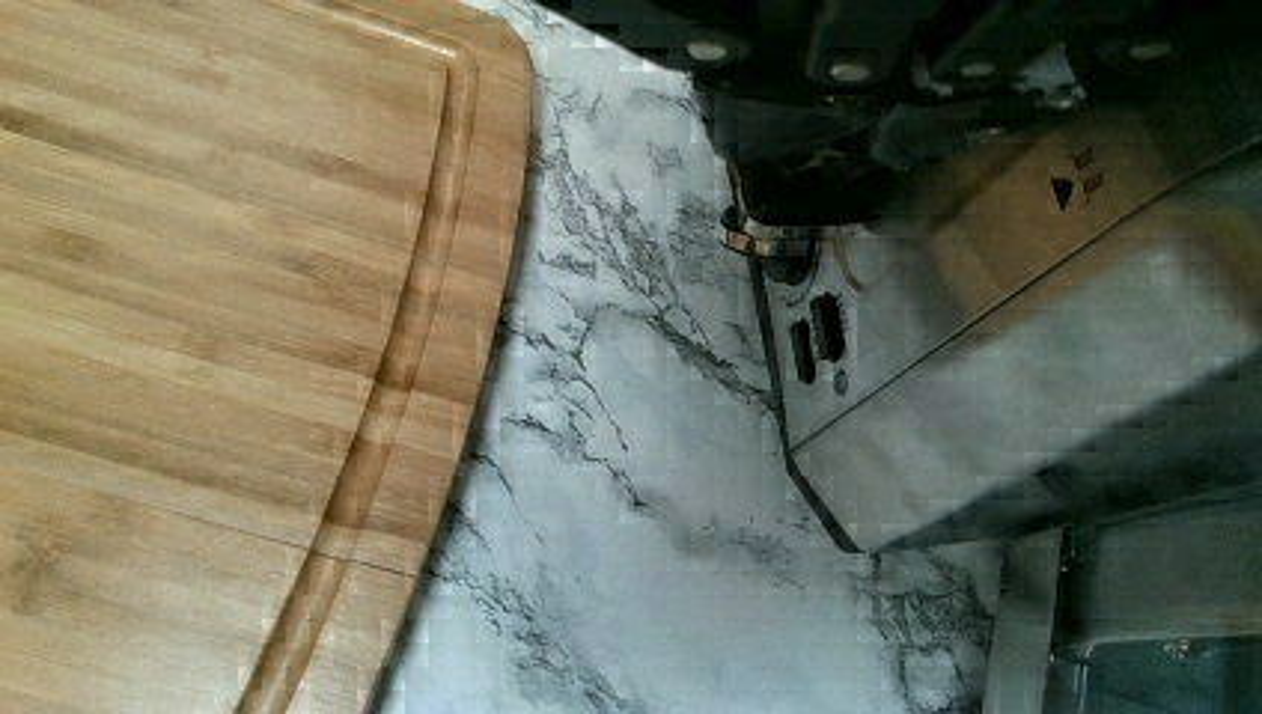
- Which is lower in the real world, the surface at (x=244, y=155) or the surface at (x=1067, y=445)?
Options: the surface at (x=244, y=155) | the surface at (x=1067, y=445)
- the surface at (x=244, y=155)
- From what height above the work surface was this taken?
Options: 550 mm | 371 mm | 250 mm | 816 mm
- 250 mm
